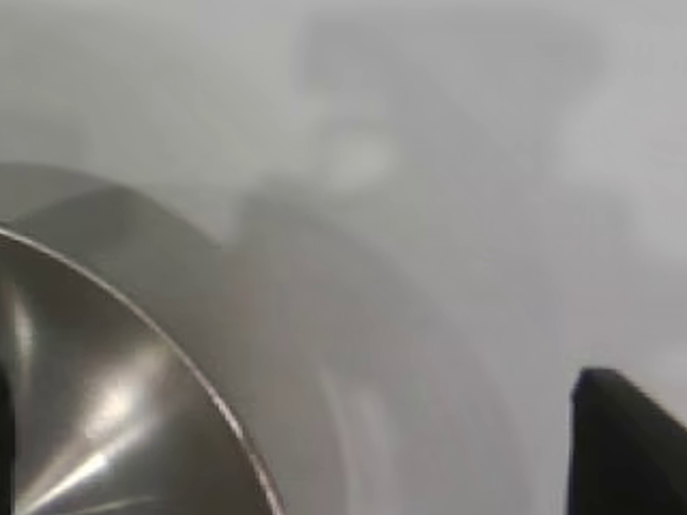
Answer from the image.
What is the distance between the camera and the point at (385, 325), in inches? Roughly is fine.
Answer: I'd say 14 in.
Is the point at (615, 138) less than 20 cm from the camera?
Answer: No
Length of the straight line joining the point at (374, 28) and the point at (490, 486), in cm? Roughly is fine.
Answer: Around 15 cm, point to point.
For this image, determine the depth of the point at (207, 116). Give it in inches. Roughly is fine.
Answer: Close to 14 in.
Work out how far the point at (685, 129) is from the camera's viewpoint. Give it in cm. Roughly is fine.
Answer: 35 cm from the camera.
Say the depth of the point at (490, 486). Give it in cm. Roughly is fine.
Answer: Its depth is about 36 cm.
